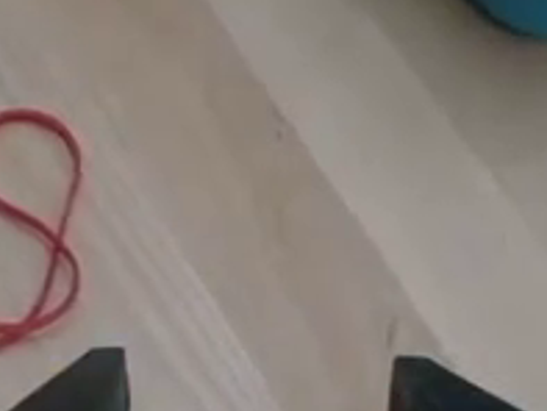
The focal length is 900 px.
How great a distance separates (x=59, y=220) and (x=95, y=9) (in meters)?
0.072

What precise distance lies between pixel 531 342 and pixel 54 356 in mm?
126

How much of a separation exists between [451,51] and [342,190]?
67mm

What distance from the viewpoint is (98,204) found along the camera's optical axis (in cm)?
23.6

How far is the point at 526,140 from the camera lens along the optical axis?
28.1cm

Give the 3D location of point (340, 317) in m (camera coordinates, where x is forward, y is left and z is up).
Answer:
(0.236, -0.017, -0.029)

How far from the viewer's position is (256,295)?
234mm

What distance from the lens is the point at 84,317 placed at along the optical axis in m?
0.219

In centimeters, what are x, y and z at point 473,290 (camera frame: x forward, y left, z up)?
(25.0, -5.3, -2.3)

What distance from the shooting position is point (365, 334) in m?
0.236

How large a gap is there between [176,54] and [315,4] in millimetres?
51

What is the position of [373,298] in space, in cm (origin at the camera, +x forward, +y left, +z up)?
(24.1, -2.6, -2.5)

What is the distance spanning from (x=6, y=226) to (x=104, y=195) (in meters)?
0.027

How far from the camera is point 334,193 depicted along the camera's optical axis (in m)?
0.255

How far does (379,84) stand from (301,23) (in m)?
0.031

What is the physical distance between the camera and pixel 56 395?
0.088m

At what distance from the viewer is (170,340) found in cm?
22.2

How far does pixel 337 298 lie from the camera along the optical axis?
239 mm
